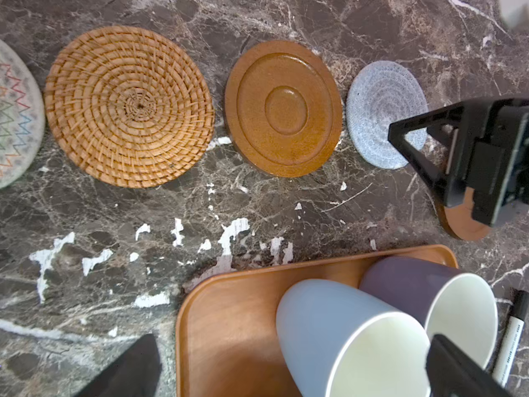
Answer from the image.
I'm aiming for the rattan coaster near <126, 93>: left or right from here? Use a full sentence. With the gripper as reference, the rattan coaster near <126, 93> sits to the left.
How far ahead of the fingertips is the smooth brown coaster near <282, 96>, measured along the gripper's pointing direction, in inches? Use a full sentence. In the gripper's forward direction, the gap from the tips to the smooth brown coaster near <282, 96> measures 7.6 inches.
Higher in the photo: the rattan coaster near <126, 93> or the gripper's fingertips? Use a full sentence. The rattan coaster near <126, 93> is higher in the photo.
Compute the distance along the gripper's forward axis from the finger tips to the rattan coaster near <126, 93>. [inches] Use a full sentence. The along-axis distance from the fingertips to the rattan coaster near <126, 93> works out to 5.8 inches.
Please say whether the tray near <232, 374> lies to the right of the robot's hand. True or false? false
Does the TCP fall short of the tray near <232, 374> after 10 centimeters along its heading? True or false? false
